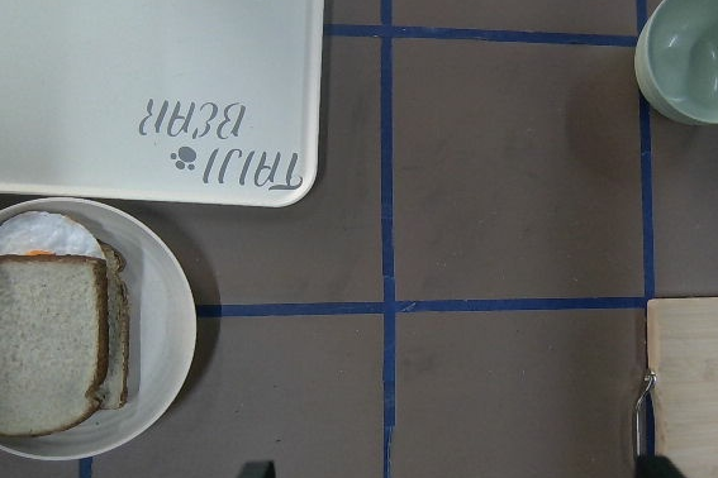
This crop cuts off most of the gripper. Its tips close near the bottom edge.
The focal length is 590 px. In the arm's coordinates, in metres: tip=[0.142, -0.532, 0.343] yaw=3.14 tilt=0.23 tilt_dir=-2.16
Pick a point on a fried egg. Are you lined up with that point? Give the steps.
Fried egg: at (34, 233)
Spot straight below the gripper: (372, 361)
Gap right in the image ≈ -0.258 m
Gap up in the image ≈ 0.108 m
Image right, in the arm's axes = (cos(yaw), sin(yaw)) = (cos(3.14), sin(3.14)) = (-1.000, 0.002)
Image up, in the arm's axes = (-sin(yaw), cos(yaw)) = (-0.002, -1.000)
Move = gap right * image right + gap up * image up = -0.258 * (-1.000, 0.002) + 0.108 * (-0.002, -1.000) = (0.258, -0.109) m
Target = tip + move = (0.142, -0.532) + (0.258, -0.109) = (0.400, -0.641) m
Distance to move = sqrt(0.258^2 + (-0.109)^2) = 0.280 m
Lined up (within 0.02 m)? 0.280 >= 0.02, so no
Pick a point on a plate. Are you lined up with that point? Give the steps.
Plate: at (161, 302)
Spot straight below the gripper: (372, 361)
Gap right in the image ≈ -0.170 m
Gap up in the image ≈ 0.054 m
Image right, in the arm's axes = (cos(yaw), sin(yaw)) = (cos(3.14), sin(3.14)) = (-1.000, 0.002)
Image up, in the arm's axes = (-sin(yaw), cos(yaw)) = (-0.002, -1.000)
Move = gap right * image right + gap up * image up = -0.170 * (-1.000, 0.002) + 0.054 * (-0.002, -1.000) = (0.170, -0.054) m
Target = tip + move = (0.142, -0.532) + (0.170, -0.054) = (0.312, -0.586) m
Distance to move = sqrt(0.170^2 + (-0.054)^2) = 0.178 m
Lined up (within 0.02 m)? 0.178 >= 0.02, so no
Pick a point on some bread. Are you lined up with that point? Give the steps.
Bread: at (55, 350)
Spot straight below the gripper: (372, 361)
Gap right in the image ≈ -0.241 m
Gap up in the image ≈ 0.019 m
Image right, in the arm's axes = (cos(yaw), sin(yaw)) = (cos(3.14), sin(3.14)) = (-1.000, 0.002)
Image up, in the arm's axes = (-sin(yaw), cos(yaw)) = (-0.002, -1.000)
Move = gap right * image right + gap up * image up = -0.241 * (-1.000, 0.002) + 0.019 * (-0.002, -1.000) = (0.241, -0.019) m
Target = tip + move = (0.142, -0.532) + (0.241, -0.019) = (0.383, -0.551) m
Distance to move = sqrt(0.241^2 + (-0.019)^2) = 0.242 m
Lined up (within 0.02 m)? 0.242 >= 0.02, so no
